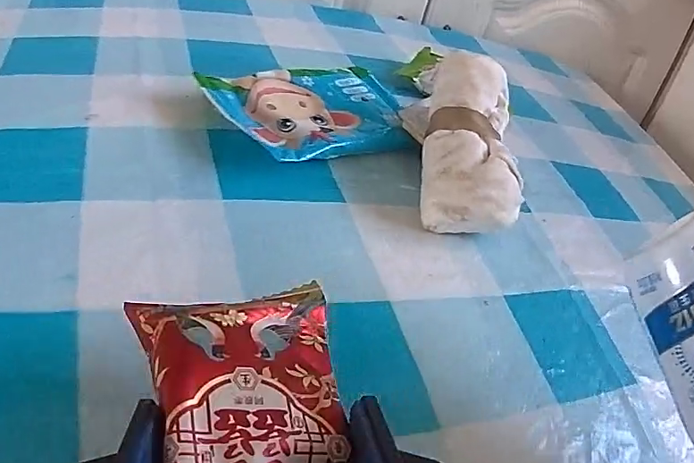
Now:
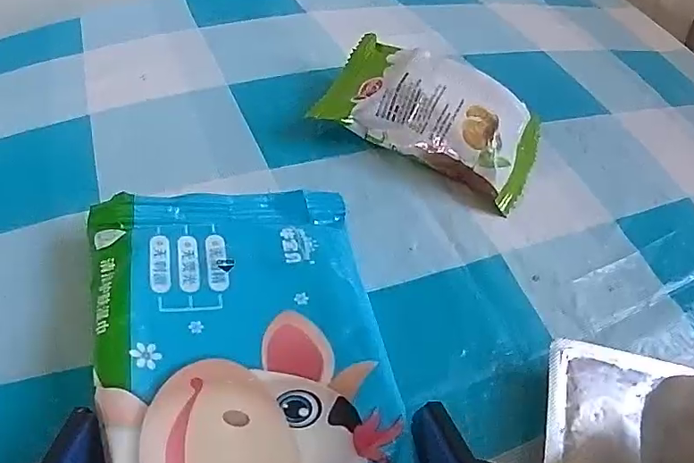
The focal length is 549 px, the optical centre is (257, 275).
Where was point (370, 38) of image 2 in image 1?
[427, 49]
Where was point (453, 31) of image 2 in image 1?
hidden
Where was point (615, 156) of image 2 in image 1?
[556, 141]
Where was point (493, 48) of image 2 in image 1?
hidden
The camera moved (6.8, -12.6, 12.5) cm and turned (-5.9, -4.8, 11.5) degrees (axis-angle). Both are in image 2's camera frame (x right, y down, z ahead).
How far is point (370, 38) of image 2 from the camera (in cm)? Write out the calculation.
Match in image 1: (427, 49)
Lens distortion: too large to triangulate
Depth ~ 20.3 cm
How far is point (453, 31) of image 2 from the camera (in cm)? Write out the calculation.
Match in image 1: hidden, so can't triangulate
Depth ~ 25.0 cm
